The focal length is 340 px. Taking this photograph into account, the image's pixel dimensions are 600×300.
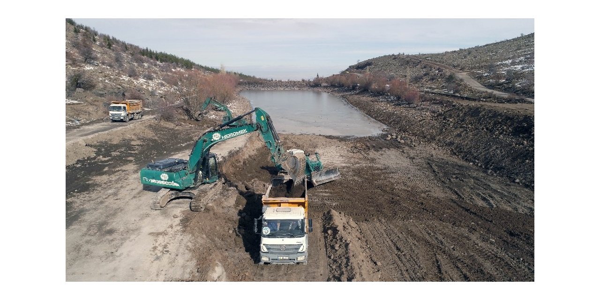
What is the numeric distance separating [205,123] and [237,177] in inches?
729

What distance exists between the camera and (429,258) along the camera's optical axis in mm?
12516

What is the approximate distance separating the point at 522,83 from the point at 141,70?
6103 cm

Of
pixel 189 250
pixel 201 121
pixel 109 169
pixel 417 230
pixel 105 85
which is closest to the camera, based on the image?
pixel 189 250

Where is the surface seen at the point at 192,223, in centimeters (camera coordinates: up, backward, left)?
(-304, -1395, 443)

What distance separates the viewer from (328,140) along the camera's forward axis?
3272 cm

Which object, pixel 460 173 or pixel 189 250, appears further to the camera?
pixel 460 173

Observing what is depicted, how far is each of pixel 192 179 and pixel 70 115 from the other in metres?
25.8

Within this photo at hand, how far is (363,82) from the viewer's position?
7731cm

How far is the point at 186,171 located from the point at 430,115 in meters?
31.5

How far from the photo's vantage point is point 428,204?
17406mm

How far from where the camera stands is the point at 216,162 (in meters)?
18.0

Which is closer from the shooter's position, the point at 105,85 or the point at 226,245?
the point at 226,245

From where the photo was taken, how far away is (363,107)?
58.2 metres

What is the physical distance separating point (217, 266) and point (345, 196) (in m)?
8.98

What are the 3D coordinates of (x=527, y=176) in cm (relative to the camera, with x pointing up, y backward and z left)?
(-160, -2047, -1376)

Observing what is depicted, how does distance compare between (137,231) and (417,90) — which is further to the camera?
(417,90)

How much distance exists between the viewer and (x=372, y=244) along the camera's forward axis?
1359 centimetres

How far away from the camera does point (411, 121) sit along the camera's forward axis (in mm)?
39688

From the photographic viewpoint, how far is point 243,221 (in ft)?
49.7

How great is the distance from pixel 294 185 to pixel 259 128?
334cm

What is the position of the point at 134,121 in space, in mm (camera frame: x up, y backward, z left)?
(2929, -34969, 17114)

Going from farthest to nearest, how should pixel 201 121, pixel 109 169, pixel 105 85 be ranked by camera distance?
pixel 105 85 → pixel 201 121 → pixel 109 169
